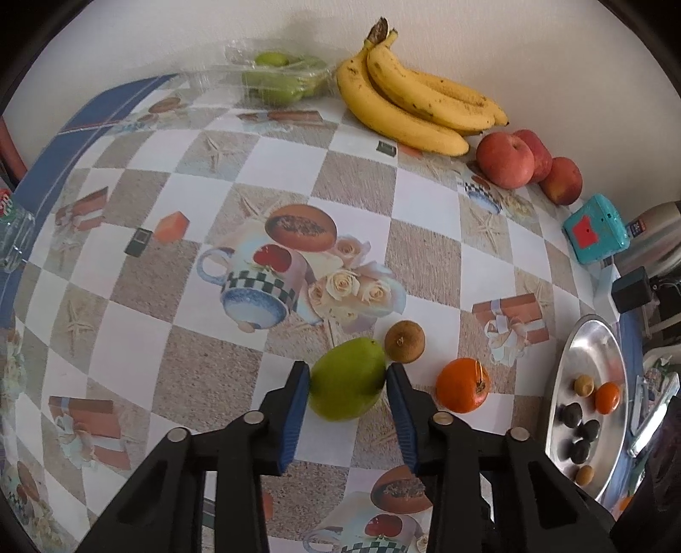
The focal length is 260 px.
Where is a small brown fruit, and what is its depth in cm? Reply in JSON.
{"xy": [405, 338], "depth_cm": 15.1}
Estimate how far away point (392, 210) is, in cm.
20.4
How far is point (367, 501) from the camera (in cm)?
13.2
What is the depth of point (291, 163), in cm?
20.1
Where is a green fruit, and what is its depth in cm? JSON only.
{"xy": [346, 383], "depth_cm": 11.1}
